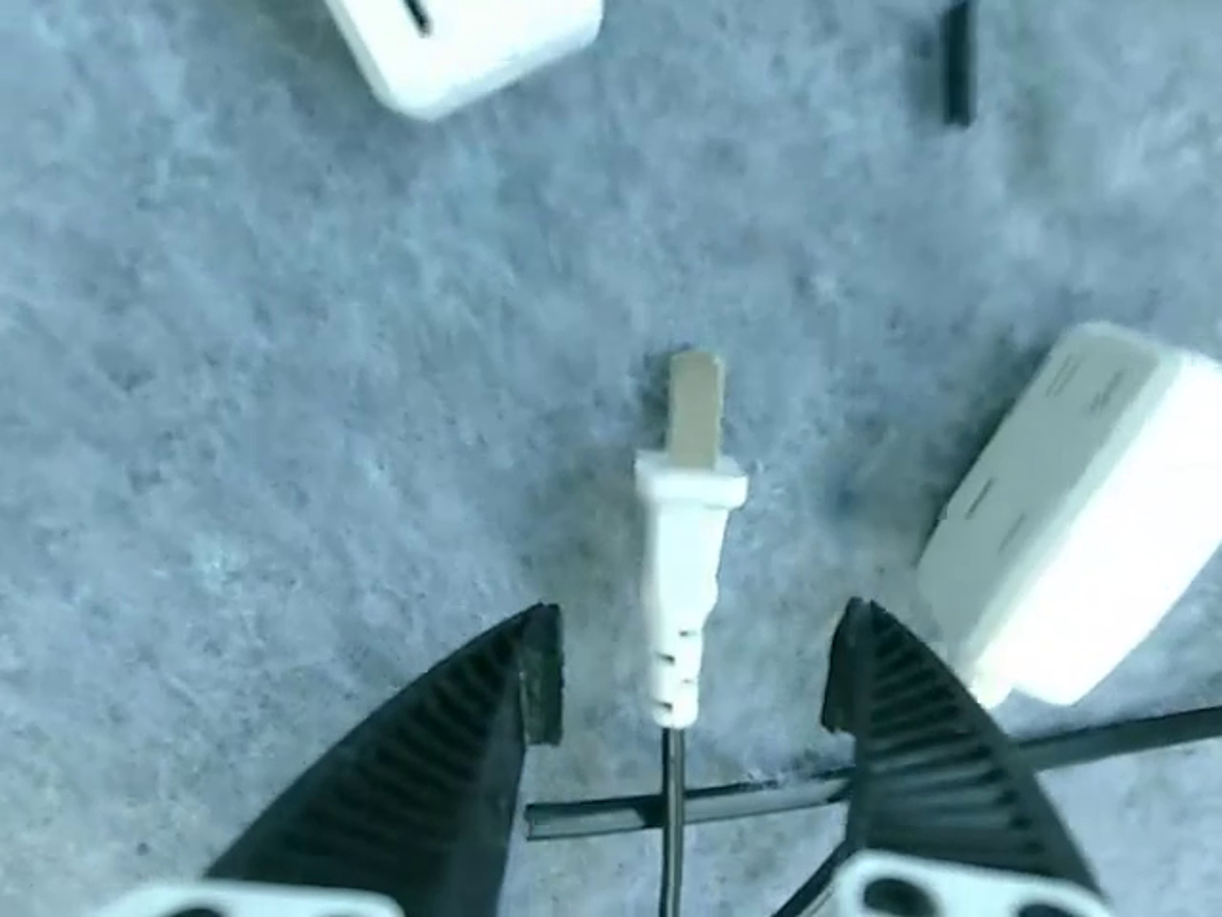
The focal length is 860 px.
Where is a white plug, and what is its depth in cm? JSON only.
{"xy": [690, 486], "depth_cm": 12.4}
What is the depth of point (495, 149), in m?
0.120
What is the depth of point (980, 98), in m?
0.122
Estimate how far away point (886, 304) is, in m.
0.129
